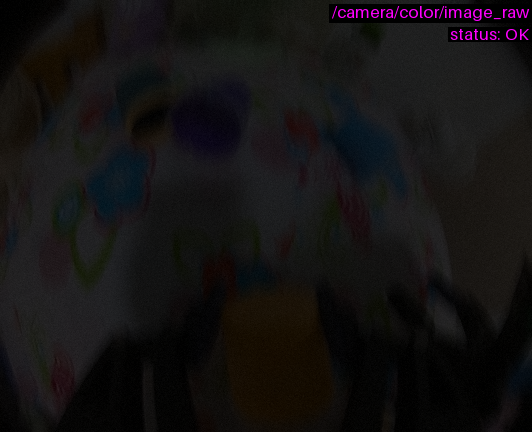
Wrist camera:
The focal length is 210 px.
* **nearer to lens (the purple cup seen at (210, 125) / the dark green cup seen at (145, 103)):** the dark green cup
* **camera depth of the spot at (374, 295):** 19.5 centimeters
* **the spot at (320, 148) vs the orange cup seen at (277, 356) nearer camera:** the orange cup seen at (277, 356)
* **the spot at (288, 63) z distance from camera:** 31.6 centimeters
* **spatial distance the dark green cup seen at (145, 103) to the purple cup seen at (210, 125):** 8.2 centimeters
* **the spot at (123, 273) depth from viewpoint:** 13.7 centimeters
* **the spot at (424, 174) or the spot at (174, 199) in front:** the spot at (174, 199)
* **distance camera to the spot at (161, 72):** 22.1 centimeters
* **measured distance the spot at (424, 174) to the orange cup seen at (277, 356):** 81.7 centimeters
